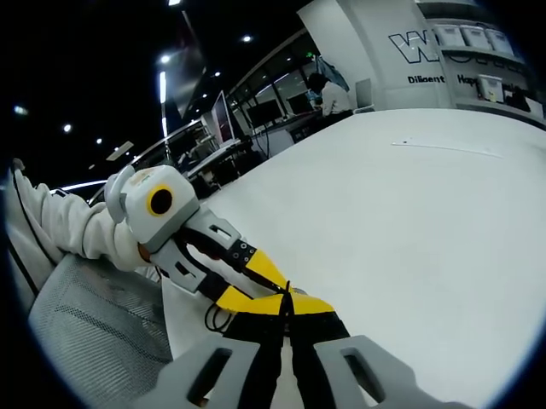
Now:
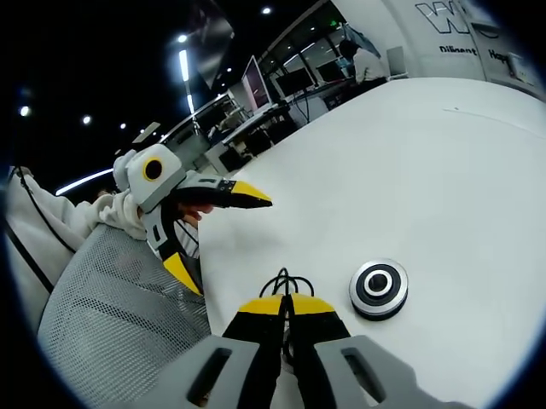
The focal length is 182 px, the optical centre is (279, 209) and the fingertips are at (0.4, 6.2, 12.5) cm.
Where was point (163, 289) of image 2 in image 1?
[130, 308]
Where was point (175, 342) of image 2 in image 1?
[141, 353]
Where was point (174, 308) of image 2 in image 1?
[140, 325]
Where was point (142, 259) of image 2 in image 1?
[114, 283]
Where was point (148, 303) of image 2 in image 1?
[118, 317]
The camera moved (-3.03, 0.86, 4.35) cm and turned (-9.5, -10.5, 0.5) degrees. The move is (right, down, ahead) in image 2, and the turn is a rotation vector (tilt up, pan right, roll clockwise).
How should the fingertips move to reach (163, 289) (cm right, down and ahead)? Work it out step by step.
Same point in image 1: (130, 308)
Lens distortion: too large to triangulate
Depth ~ 20.2 cm
Right of the camera ~ -16.7 cm
Down from the camera ~ 11.4 cm
Offset = (right, down, depth) - fingertips = (-16.7, 11.4, 20.2) - (0.4, 6.2, 12.5) = (-17.1, 5.2, 7.7) cm
Would the fingertips close on that exact spot? no
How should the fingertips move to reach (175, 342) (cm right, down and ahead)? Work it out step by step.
Same point in image 1: (141, 353)
Lens distortion: too large to triangulate
Depth ~ 14.3 cm
Right of the camera ~ -12.3 cm
Down from the camera ~ 15.7 cm
Offset = (right, down, depth) - fingertips = (-12.3, 15.7, 14.3) - (0.4, 6.2, 12.5) = (-12.7, 9.5, 1.8) cm
Would the fingertips close on that exact spot? no
